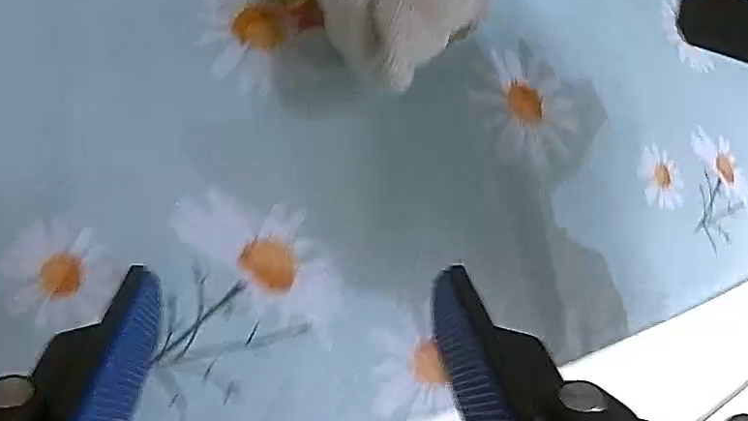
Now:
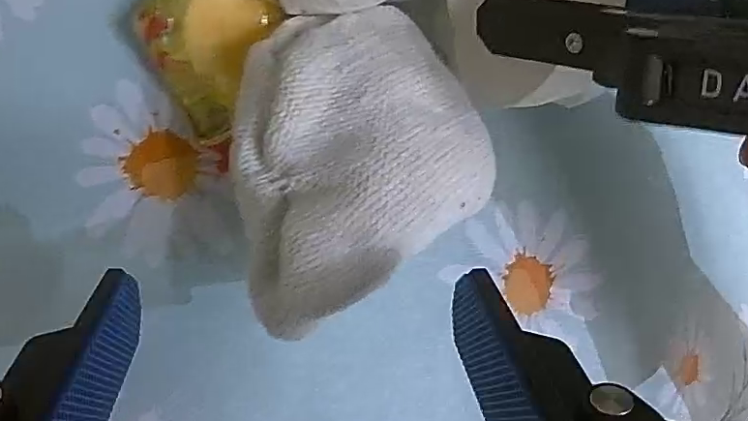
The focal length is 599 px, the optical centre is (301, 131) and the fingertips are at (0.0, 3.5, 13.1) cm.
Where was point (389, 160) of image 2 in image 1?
out of view
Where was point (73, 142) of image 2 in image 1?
[191, 16]
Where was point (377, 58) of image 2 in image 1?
out of view
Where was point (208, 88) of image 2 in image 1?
out of view
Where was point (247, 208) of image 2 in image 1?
[342, 19]
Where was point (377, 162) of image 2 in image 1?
out of view
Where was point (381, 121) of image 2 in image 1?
out of view
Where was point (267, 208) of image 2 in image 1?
[361, 8]
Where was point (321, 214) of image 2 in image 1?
[401, 1]
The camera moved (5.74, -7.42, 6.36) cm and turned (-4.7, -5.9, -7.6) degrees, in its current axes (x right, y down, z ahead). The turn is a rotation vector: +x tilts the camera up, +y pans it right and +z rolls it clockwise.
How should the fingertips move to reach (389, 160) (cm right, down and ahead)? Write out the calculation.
In image 1: out of view, so can't triangulate
Depth ≈ 13.6 cm
Right of the camera = (x - centre x) * depth / focal length = (389 - 301) * 13.6 / 599 = 2.0 cm
Down from the camera = (y - centre y) * depth / focal length = (160 - 131) * 13.6 / 599 = 0.7 cm
Offset = (right, down, depth) - fingertips = (2.0, 0.7, 13.6) - (0.0, 3.5, 13.1) = (2.0, -2.8, 0.5) cm
If I closed now, would that point be between the fingertips? no
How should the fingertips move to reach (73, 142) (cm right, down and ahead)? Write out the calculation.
In image 1: (191, 16)
Lens distortion: small
Corrected for the turn = (191, 16) rotated by (4.7, 5.9, 7.6) degrees = (272, -44)
Parallax in x = 272 - 73 = 199 px
Pixels from centre = 272 - 301 = -29 px
Depth = (focal length * move right - pixels from centre * move ahead) / parallax = (599 * 5.74 - (-29) * 6.36) / 199 = (3438.26 - (-184.44)) / 199 = 3622.7 / 199 = 18.2 cm
Right of the camera ≈ -7.3 cm
Down from the camera ≈ 0.4 cm
Offset = (right, down, depth) - fingertips = (-7.3, 0.4, 18.2) - (0.0, 3.5, 13.1) = (-7.3, -3.1, 5.1) cm
If I closed now, would that point be between the fingertips? no
